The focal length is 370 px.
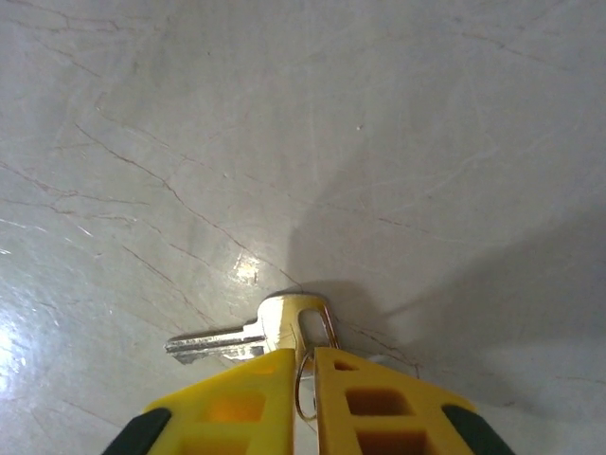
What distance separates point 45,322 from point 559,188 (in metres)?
0.147

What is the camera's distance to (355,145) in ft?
0.262

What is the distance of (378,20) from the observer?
71 mm

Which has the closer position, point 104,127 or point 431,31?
point 431,31

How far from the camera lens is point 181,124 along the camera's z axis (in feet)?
0.287

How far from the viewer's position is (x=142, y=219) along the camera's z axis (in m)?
0.098

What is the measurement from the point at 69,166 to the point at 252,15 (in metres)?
0.063

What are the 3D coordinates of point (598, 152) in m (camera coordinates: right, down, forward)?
(0.057, -0.015, 0.070)

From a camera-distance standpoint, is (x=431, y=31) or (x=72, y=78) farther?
(x=72, y=78)

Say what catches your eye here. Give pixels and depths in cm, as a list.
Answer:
- silver key [270,332]: 9.9 cm
- table [379,114]: 7.7 cm

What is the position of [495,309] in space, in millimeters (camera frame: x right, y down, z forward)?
(45, 18, 84)

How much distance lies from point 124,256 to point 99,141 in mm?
31

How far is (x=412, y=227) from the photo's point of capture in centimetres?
8.3

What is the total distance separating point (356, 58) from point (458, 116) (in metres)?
0.023

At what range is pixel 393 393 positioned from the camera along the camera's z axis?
0.071 metres

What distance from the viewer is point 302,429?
0.108 meters

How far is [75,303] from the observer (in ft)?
0.375
